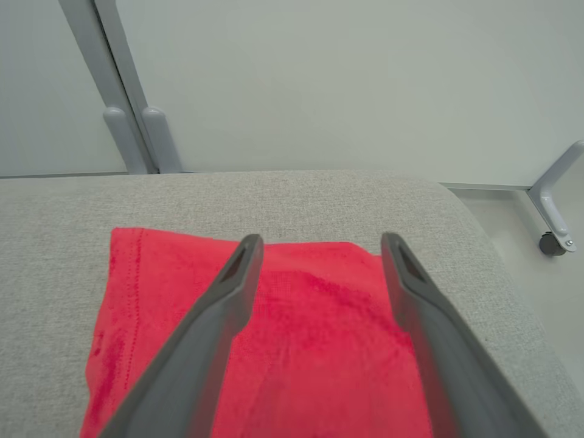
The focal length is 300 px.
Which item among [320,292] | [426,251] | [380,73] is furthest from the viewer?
[380,73]

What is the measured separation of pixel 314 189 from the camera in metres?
0.34

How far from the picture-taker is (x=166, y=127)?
600 mm

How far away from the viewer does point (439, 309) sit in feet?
0.24

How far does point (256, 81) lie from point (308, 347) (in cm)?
49.3

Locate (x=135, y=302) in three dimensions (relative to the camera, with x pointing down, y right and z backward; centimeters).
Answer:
(5.4, -10.1, -19.9)

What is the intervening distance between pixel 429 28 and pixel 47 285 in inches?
24.91

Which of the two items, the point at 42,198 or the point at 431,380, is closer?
the point at 431,380

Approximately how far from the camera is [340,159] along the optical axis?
28.26 inches

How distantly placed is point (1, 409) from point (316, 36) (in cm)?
57.1

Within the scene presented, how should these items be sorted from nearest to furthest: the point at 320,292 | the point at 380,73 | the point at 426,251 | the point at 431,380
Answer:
the point at 431,380, the point at 320,292, the point at 426,251, the point at 380,73

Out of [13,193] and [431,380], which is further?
[13,193]

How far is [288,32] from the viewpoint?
0.49 meters

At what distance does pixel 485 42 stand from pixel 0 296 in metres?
0.75

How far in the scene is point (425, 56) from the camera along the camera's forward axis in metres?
0.54

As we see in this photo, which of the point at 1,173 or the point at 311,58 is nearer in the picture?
the point at 311,58

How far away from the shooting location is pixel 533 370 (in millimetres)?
203

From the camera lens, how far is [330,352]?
0.19 m

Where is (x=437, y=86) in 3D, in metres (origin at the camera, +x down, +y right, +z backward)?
(-0.270, 0.295, -0.591)

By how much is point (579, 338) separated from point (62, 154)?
1.06 metres

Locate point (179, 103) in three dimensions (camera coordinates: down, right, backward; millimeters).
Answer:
(-213, -206, -564)

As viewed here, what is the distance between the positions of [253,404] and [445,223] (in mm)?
251

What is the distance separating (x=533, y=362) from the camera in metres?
0.21
